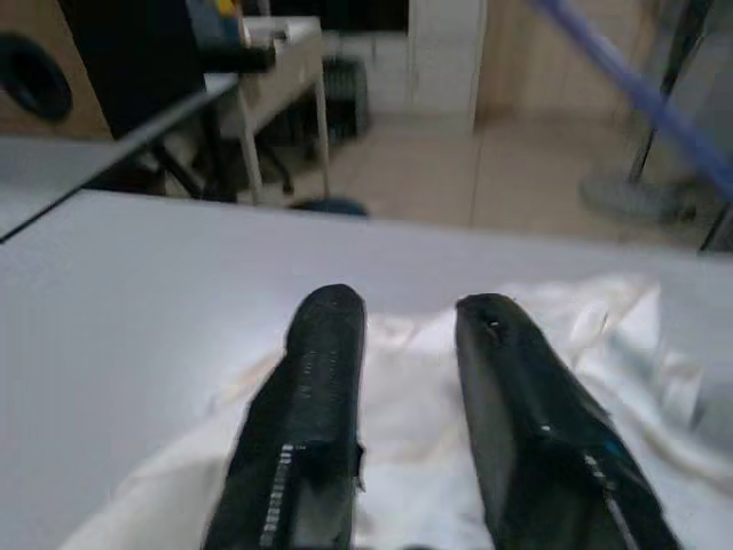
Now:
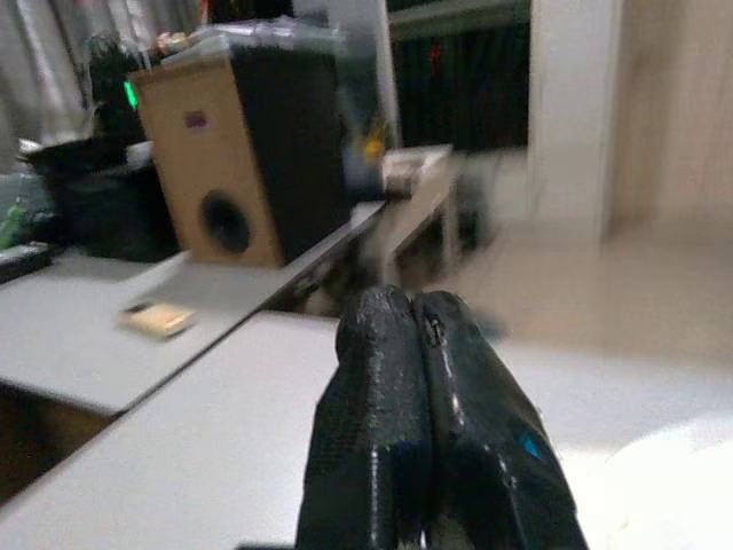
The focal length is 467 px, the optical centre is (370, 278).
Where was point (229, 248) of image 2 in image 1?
[40, 114]
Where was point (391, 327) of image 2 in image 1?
on the gripper
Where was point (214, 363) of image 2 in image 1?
[22, 247]
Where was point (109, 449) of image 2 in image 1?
out of view
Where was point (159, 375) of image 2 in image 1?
out of view
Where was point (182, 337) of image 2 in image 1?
out of view
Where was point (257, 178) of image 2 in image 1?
[65, 21]
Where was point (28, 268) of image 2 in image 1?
out of view
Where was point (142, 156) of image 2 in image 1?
out of view
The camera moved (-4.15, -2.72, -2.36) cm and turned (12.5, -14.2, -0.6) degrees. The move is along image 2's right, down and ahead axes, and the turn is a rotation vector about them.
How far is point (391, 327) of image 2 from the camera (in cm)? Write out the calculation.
Match in image 1: it moves with the camera, so can't triangulate
Estimated depth ≈ 7.5 cm
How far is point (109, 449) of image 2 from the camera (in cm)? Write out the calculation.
Match in image 1: out of view, so can't triangulate
Estimated depth ≈ 45.8 cm
